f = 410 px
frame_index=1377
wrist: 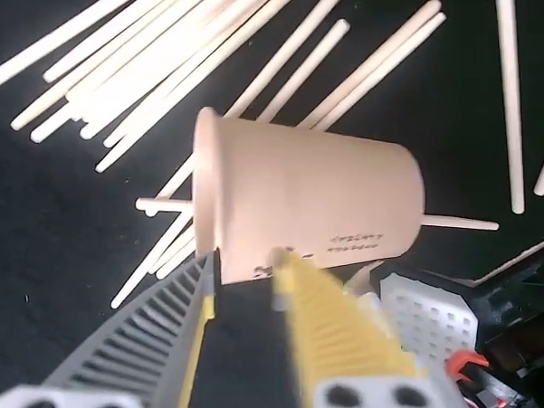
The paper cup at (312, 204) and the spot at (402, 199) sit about 5 centimeters from each other.
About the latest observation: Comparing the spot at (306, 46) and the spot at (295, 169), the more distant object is the spot at (306, 46).
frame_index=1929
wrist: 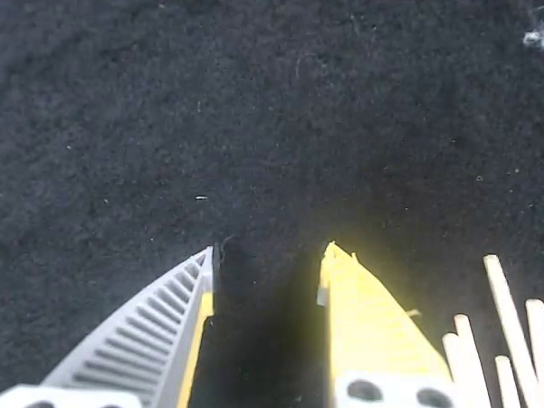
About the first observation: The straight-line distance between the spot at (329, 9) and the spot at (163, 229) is 14 centimeters.
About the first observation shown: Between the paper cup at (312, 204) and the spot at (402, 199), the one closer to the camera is the paper cup at (312, 204).
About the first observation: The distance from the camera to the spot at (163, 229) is 22 centimeters.
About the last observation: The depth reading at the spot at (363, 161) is 13 centimeters.
